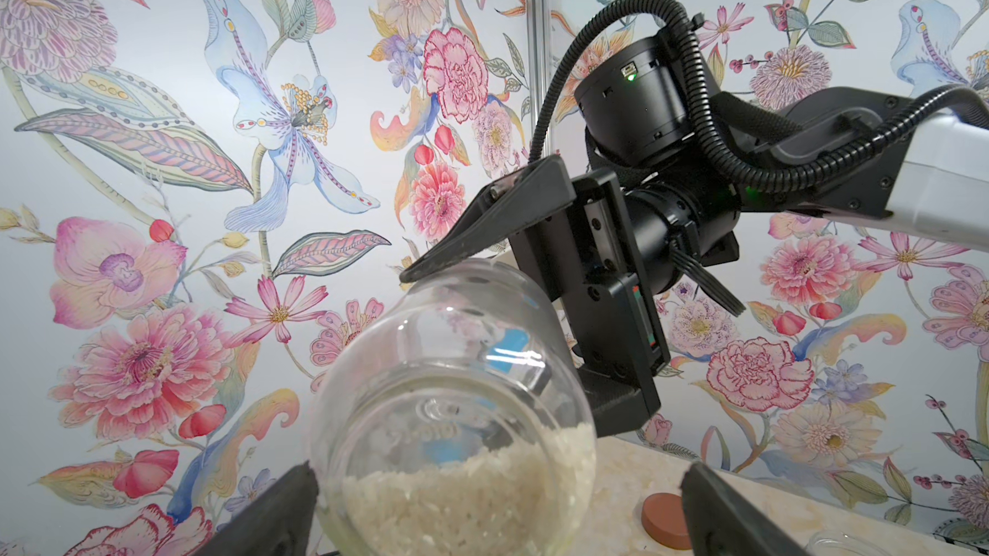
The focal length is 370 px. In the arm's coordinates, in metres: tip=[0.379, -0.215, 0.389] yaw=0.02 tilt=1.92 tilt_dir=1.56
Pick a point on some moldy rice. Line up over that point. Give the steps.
Moldy rice: at (462, 510)
Where the gripper would land: (500, 489)
Gap right in the image ≈ -0.010 m
Gap up in the image ≈ -0.001 m
Image right, in the arm's axes = (cos(yaw), sin(yaw)) = (cos(0.02), sin(0.02)) = (1.000, 0.020)
Image up, in the arm's axes = (-sin(yaw), cos(yaw)) = (-0.020, 1.000)
Move = gap right × image right + gap up × image up = -0.010 × (1.000, 0.020) + (-0.001) × (-0.020, 1.000) = (-0.010, -0.001) m
Target = tip + move = (0.379, -0.215) + (-0.010, -0.001) = (0.369, -0.216) m
Distance to move = √((-0.010)² + (-0.001)²) = 0.010 m
Lined up already (within 0.02 m)? 0.010 < 0.02, so yes
